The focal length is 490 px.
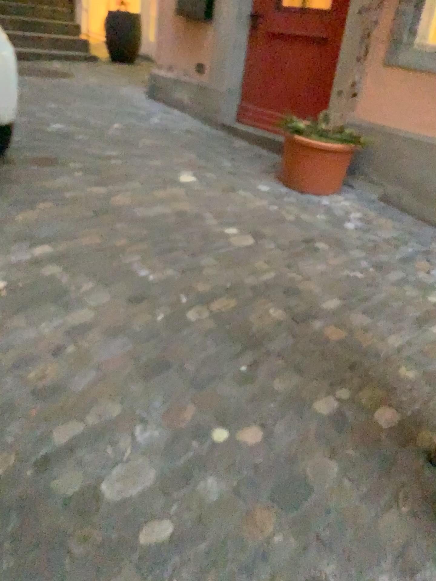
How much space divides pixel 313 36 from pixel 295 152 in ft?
3.73

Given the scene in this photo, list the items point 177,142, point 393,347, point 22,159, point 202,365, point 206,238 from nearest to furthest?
point 202,365, point 393,347, point 206,238, point 22,159, point 177,142

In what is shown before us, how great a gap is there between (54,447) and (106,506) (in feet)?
0.78

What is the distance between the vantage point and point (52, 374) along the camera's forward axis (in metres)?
1.57

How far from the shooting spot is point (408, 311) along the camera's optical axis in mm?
2250

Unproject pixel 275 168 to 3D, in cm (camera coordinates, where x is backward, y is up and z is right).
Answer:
(-371, 88, 44)

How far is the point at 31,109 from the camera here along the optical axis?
4.11 metres

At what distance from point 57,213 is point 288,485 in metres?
1.82

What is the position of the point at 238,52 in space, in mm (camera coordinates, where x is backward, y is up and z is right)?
(-4227, 2009, 184)

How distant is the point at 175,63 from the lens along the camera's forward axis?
4.68 meters

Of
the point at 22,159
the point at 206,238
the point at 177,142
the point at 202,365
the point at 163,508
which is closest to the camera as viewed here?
the point at 163,508

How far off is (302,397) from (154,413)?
0.51 m

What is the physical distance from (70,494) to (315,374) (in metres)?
0.93

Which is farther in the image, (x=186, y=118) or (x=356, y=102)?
(x=186, y=118)

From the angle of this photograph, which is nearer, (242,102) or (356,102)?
(356,102)

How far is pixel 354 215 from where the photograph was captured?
3.17 meters

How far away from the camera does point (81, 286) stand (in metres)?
2.01

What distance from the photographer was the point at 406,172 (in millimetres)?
3219

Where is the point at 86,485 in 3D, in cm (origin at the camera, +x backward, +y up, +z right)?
(-125, -52, -33)

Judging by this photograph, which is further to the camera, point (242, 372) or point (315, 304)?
point (315, 304)

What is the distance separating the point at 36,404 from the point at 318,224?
201 cm

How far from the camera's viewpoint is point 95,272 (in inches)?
83.2

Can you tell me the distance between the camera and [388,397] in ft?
5.65
